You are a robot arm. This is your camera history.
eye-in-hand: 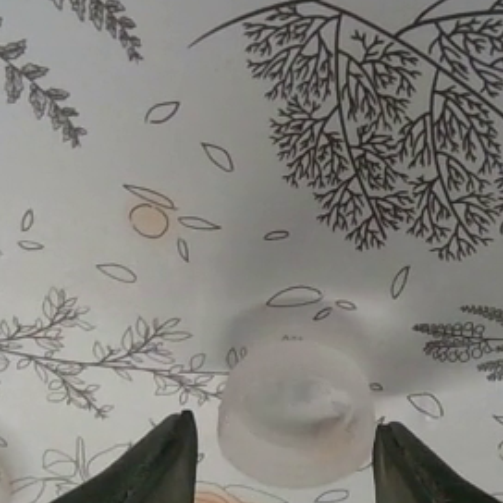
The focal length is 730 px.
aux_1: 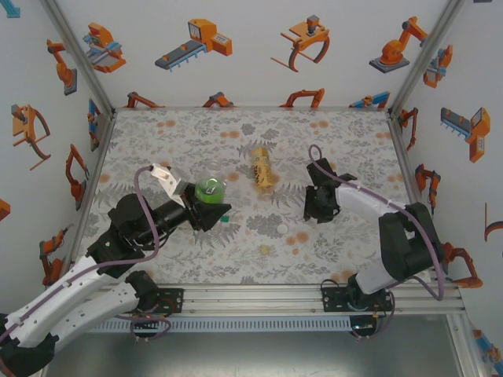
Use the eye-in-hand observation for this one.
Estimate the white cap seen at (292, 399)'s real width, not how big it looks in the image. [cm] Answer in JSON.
{"result_cm": 3.4}
